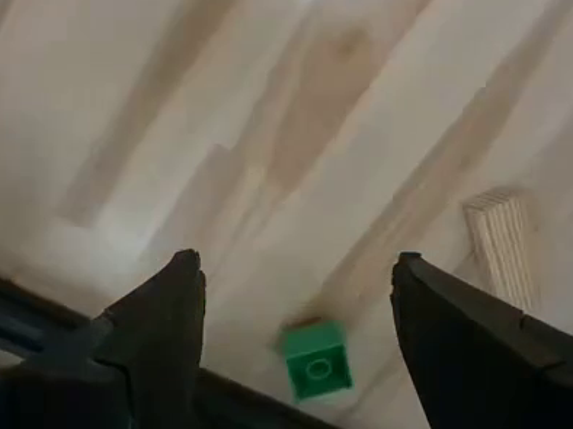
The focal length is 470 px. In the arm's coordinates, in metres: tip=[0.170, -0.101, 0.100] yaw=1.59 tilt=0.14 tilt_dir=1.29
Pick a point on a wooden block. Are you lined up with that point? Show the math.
Wooden block: at (501, 227)
Going straight down, the gripper lands at: (247, 138)
Offset right in the image ≈ 0.125 m
Offset up in the image ≈ -0.046 m
Image right, in the arm's axes = (cos(yaw), sin(yaw)) = (cos(1.59), sin(1.59)) = (-0.019, 1.000)
Image up, in the arm's axes = (-sin(yaw), cos(yaw)) = (-1.000, -0.019)
Move = offset right × image right + offset up × image up = 0.125 × (-0.019, 1.000) + (-0.046) × (-1.000, -0.019) = (0.044, 0.126) m
Target = tip + move = (0.170, -0.101) + (0.044, 0.126) = (0.214, 0.025) m
Distance to move = √(0.044² + 0.126²) = 0.133 m
Lined up (within 0.02 m)? 0.133 ≥ 0.02, so no
